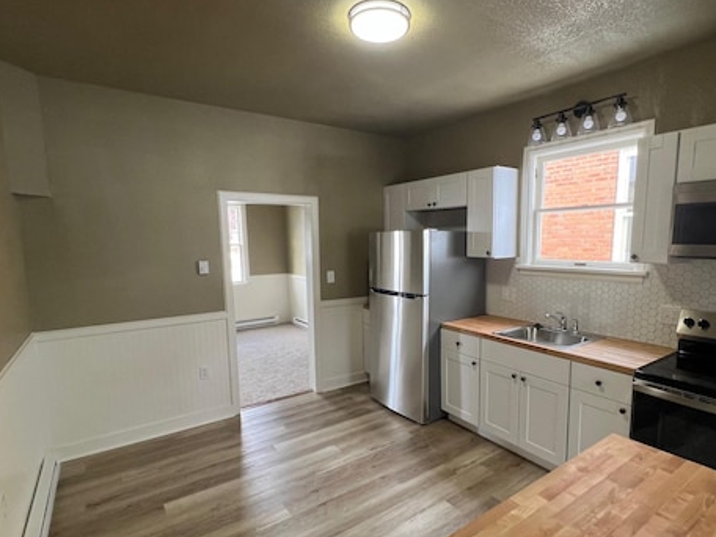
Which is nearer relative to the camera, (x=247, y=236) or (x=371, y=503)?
(x=371, y=503)

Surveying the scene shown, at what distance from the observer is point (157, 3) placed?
2171mm

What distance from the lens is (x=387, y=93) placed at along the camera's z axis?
330cm

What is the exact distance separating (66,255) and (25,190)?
1.56ft

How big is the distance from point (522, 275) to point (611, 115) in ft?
4.35

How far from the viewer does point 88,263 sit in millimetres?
3296

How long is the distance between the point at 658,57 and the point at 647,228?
110 centimetres

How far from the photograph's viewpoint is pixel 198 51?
2669mm

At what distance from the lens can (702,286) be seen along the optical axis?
7.72 feet

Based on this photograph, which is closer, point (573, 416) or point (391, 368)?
point (573, 416)

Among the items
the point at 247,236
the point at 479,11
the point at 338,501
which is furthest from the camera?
the point at 247,236

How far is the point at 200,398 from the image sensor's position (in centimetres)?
371

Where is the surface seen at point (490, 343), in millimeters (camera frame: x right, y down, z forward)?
(996, 559, 3050)

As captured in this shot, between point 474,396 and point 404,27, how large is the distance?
8.24 feet

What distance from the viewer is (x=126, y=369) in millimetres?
3432

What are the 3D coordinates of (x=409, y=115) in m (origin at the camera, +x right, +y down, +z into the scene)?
(0.48, -1.36, 3.88)

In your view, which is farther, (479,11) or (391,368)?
(391,368)

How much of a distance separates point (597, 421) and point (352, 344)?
104 inches

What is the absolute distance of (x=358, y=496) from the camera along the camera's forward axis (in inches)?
100

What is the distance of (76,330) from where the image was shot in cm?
325

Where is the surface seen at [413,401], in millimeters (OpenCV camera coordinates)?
(493, 1144, 3554)

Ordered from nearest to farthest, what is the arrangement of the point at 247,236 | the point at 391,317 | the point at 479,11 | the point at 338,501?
the point at 479,11, the point at 338,501, the point at 391,317, the point at 247,236

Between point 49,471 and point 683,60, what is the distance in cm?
476
